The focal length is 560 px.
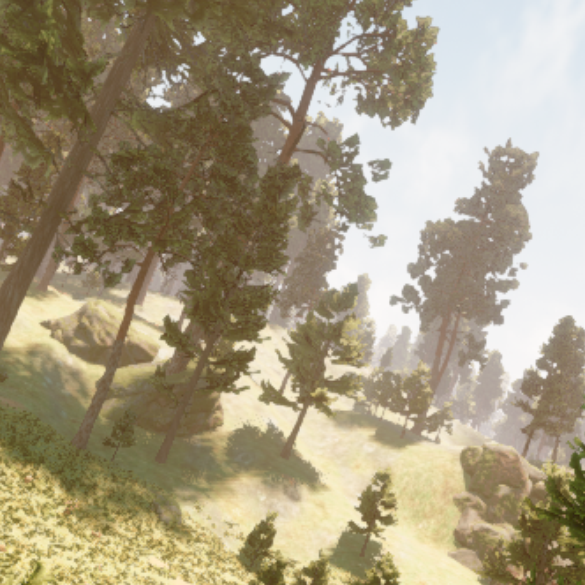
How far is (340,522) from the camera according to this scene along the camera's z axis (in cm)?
4160

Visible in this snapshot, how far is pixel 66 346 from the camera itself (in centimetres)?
5100

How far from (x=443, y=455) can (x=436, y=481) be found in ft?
13.8

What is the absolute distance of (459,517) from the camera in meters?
47.7

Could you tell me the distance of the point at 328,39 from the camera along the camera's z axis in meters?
45.5

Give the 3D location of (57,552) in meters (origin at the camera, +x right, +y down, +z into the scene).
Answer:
(-10.16, 11.37, 24.23)

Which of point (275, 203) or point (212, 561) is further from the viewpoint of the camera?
point (275, 203)

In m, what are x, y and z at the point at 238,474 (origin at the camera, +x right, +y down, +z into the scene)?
(-4.10, 14.39, 43.39)

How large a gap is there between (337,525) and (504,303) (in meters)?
45.6

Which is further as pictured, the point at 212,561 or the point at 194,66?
the point at 194,66

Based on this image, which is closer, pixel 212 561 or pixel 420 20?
pixel 212 561

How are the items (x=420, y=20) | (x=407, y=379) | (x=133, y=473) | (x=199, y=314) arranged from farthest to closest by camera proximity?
(x=407, y=379), (x=420, y=20), (x=199, y=314), (x=133, y=473)

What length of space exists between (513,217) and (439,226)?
10.4m

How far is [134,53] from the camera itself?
4357 centimetres

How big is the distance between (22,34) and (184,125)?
11781mm

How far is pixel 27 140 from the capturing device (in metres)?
40.7

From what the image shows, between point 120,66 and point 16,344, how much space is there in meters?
23.4

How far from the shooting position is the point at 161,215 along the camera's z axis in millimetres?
42719

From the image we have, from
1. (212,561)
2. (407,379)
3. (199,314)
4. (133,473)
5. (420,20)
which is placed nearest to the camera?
(212,561)

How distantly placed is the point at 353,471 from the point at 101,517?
29.5m

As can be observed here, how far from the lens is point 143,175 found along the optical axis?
40.2 metres

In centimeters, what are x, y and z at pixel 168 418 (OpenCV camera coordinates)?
(-988, 1030, 4524)

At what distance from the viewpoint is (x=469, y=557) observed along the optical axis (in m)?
44.2
